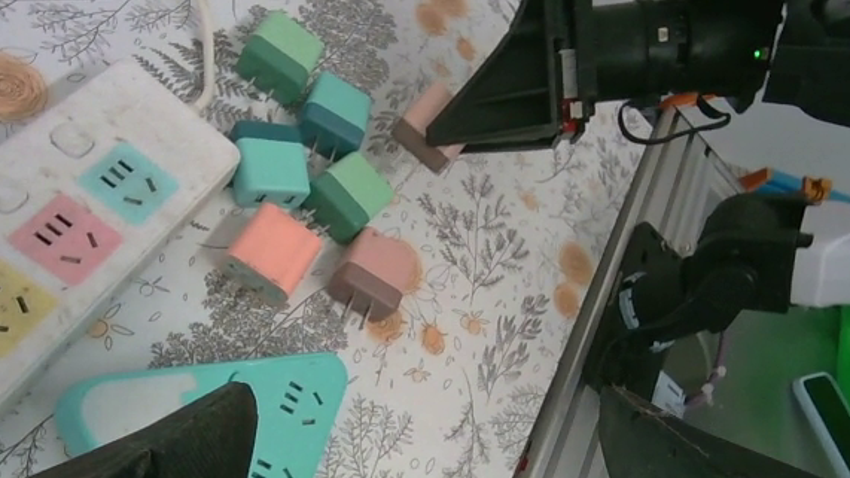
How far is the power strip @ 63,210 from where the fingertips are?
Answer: The power strip @ 63,210 is 21.4 centimetres away.
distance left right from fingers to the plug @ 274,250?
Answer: It comes to 8.3 centimetres left.
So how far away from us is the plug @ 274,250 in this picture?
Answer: It's roughly 32.1 centimetres from the lens.
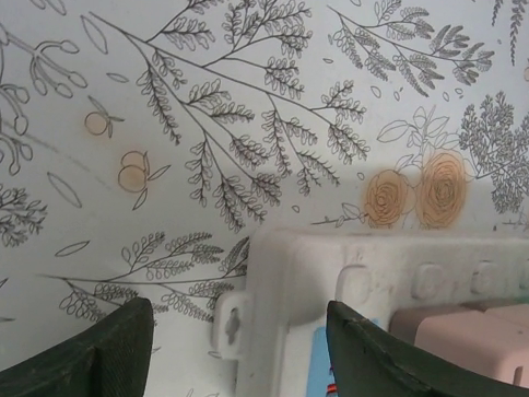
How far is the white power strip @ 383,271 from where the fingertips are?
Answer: The white power strip @ 383,271 is 5.8 centimetres away.
